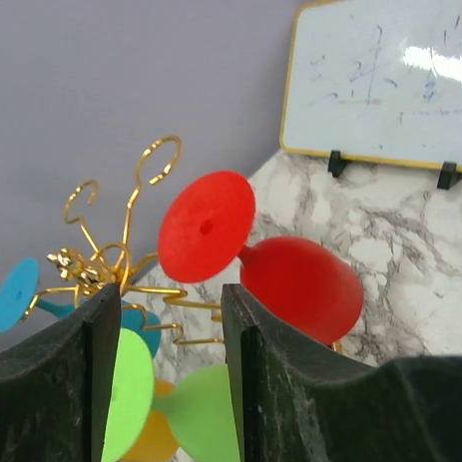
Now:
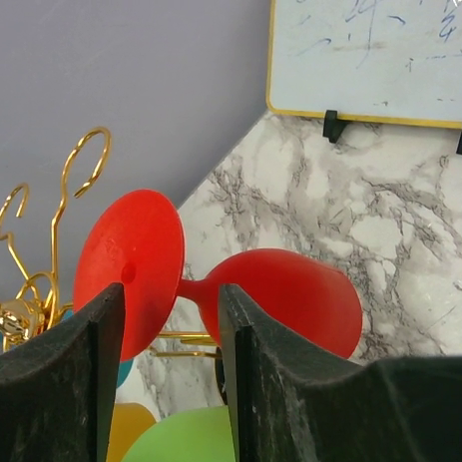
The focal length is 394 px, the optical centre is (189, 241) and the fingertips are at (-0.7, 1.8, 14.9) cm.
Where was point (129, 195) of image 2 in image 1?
[208, 175]
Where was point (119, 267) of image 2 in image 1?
[197, 225]
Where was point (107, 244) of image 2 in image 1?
[187, 210]
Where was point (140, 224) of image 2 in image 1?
[220, 194]
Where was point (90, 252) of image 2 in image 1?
[171, 217]
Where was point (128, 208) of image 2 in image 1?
[207, 183]
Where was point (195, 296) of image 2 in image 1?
[247, 261]
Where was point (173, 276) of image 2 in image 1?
[242, 232]
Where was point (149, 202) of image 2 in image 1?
[226, 179]
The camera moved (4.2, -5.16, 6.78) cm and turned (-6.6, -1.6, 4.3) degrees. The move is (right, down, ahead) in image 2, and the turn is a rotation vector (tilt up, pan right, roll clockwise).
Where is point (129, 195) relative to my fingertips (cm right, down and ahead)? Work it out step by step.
Match in image 1: (208, 175)
Lens distortion: small
Without the rotation = (208, 175) rotated by (6.6, 1.6, -4.3) degrees = (213, 125)
Disparity in x = 213 − 129 = 84 px
Pixels from centre = 213 − 189 = 24 px
Depth = (focal length × move right − pixels from centre × move ahead) / disparity = (394 × 4.2 − 24 × 6.78) / 84 = (1654.8 − 162.72) / 84 = 1492.08 / 84 = 17.8 cm
Right of the camera = (x − centre x) × depth / focal length = (129 − 189) × 17.8 / 394 = -2.7 cm
Down from the camera = (y − centre y) × depth / focal length = (195 − 241) × 17.8 / 394 = -2.1 cm
Offset = (right, down, depth) − fingertips = (-2.7, -2.1, 17.8) − (-0.7, 1.8, 14.9) = (-2.0, -3.9, 2.9) cm
Between the fingers? no
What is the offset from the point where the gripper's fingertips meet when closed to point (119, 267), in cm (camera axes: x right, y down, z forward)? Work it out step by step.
Match in image 1: (197, 225)
Lens distortion: small
Without the rotation = (197, 225) rotated by (6.6, 1.6, -4.3) degrees = (205, 178)
Disparity in y = 178 − 267 = -89 px
Pixels from centre = 178 − 241 = -63 px
Depth = (focal length × move down − pixels from centre × move ahead) / disparity = (394 × (-5.16) − (-63) × 6.78) / (-89) = (-2033.04 − (-427.14)) / (-89) = -1605.9 / (-89) = 18.0 cm
Right of the camera = (x − centre x) × depth / focal length = (119 − 189) × 18.0 / 394 = -3.2 cm
Down from the camera = (y − centre y) × depth / focal length = (267 − 241) × 18.0 / 394 = 1.2 cm
Offset = (right, down, depth) − fingertips = (-3.2, 1.2, 18.0) − (-0.7, 1.8, 14.9) = (-2.5, -0.6, 3.1) cm
Between the fingers? no
